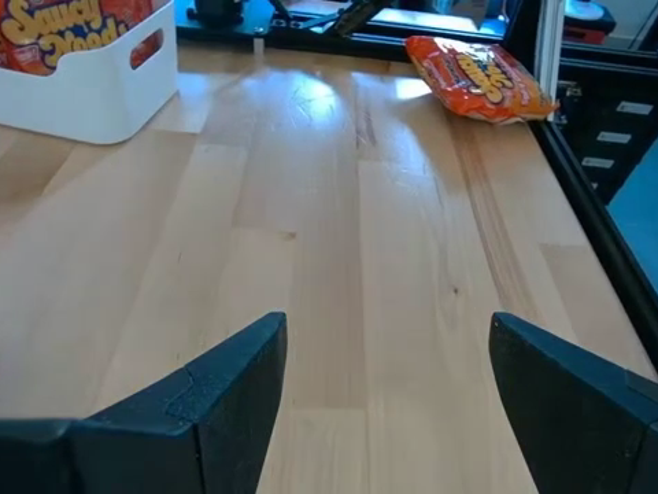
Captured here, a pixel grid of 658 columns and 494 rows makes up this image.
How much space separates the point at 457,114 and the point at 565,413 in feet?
1.330

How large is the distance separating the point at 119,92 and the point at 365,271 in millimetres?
240

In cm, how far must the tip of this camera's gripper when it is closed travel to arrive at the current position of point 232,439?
4.9

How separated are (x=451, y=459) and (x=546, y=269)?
0.166 metres

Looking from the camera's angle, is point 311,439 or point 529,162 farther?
point 529,162

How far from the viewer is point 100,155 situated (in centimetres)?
36.5

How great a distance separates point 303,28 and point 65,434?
551mm

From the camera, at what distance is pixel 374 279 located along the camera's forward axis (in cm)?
30.0

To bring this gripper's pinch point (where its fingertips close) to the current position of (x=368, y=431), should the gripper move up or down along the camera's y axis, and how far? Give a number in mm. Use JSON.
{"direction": "down", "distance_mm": 76}

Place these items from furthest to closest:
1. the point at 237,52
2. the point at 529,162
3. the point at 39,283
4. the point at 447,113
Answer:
the point at 237,52
the point at 447,113
the point at 529,162
the point at 39,283

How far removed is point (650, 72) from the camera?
54.6cm

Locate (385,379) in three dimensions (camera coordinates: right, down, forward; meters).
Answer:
(0.033, 0.075, 0.251)

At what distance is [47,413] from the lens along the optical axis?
0.223 metres

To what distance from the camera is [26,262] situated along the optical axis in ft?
0.934

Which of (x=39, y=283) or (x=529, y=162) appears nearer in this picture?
(x=39, y=283)

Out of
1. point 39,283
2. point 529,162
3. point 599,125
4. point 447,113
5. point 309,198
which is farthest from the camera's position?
point 599,125

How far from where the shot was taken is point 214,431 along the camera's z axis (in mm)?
65

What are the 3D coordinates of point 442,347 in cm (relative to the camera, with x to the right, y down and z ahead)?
(6.9, 6.2, 26.8)

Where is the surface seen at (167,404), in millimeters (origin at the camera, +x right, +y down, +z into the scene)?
(-23, 22, 63)

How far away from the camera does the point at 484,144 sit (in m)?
0.431

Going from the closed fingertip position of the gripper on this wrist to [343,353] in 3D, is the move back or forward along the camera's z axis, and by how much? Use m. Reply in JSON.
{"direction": "forward", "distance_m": 0.151}

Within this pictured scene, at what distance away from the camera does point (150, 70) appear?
386mm

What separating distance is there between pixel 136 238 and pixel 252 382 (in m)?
0.258

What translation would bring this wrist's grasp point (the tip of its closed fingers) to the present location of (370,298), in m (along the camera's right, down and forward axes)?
(0.013, 0.013, 0.180)

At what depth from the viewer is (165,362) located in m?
0.246

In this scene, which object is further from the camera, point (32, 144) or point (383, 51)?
point (383, 51)

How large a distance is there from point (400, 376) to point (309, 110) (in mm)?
288
